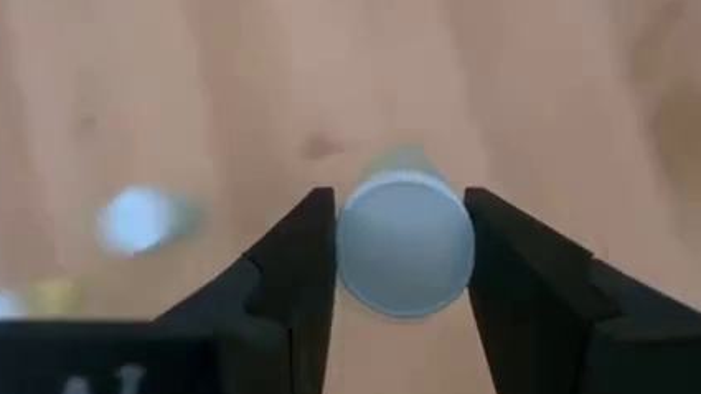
(1) what depth is the white cap at <404, 244> at
Solution: Maybe 0.094 m.
(2) The white cap at <404, 244> width?
Solution: 0.024 m or so.
